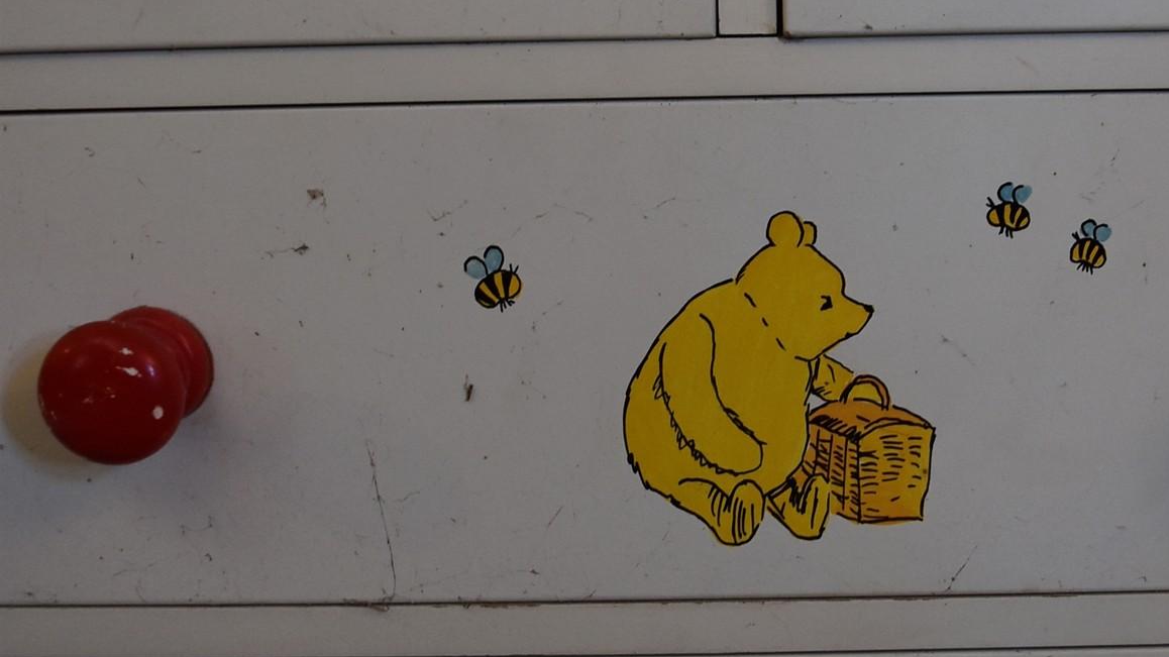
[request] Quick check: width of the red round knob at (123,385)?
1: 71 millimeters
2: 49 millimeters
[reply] 2
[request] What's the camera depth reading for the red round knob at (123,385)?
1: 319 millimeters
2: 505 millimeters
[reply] 2
